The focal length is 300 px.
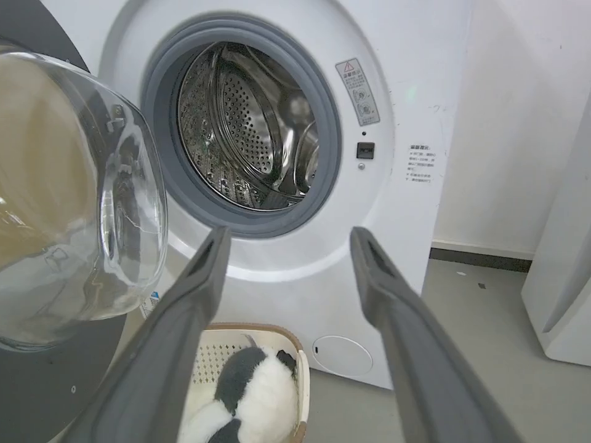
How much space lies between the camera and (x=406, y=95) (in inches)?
13.29

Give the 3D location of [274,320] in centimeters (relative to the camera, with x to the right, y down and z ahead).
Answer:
(-4.1, 18.8, 57.5)

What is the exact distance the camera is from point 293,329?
22.53 inches

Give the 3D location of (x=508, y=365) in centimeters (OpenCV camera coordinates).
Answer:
(45.0, 30.5, 64.0)

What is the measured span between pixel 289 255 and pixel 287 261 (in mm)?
13

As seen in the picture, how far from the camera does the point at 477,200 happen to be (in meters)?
0.84

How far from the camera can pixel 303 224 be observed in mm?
483

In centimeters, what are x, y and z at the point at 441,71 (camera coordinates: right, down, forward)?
(15.3, -15.8, 31.8)

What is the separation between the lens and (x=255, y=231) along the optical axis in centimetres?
51.6

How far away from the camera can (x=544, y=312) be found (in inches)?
25.81

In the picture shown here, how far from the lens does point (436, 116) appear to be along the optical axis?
33.8cm

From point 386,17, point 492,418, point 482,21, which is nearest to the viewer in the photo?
point 492,418

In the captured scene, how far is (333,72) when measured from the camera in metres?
0.37

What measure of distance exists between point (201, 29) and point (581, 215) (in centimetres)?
71.3

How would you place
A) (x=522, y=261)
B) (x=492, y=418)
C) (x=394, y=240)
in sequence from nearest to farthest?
(x=492, y=418) < (x=394, y=240) < (x=522, y=261)

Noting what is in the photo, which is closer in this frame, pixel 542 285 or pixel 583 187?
pixel 583 187

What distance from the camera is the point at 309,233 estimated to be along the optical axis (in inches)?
19.11

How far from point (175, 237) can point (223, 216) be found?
0.362 ft

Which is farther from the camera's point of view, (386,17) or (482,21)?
(482,21)

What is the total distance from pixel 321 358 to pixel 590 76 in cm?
84.2

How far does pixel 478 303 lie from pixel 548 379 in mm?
226

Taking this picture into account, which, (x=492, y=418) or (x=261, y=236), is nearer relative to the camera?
(x=492, y=418)

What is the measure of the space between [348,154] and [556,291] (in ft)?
1.83
